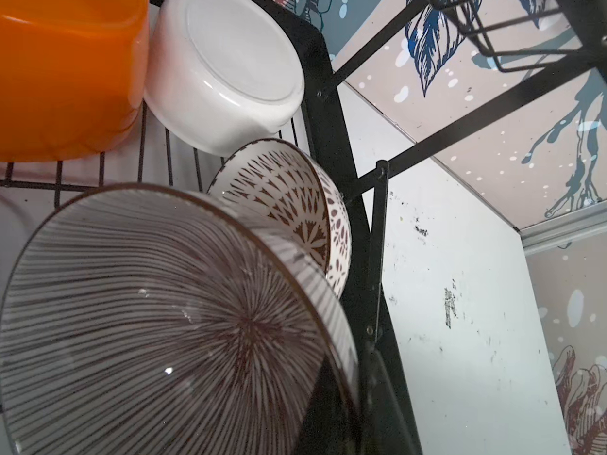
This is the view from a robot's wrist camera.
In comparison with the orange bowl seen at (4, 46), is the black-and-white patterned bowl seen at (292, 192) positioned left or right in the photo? right
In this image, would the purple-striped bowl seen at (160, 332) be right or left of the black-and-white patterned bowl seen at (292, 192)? left
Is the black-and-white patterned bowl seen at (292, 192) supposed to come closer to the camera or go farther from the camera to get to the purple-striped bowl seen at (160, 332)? closer
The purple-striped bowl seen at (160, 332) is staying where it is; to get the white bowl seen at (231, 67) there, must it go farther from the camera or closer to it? closer
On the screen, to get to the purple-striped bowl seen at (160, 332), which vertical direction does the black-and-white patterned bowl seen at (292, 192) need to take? down
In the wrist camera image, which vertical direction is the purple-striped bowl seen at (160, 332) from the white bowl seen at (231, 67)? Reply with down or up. down
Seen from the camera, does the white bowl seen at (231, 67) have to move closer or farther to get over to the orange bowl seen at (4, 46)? closer
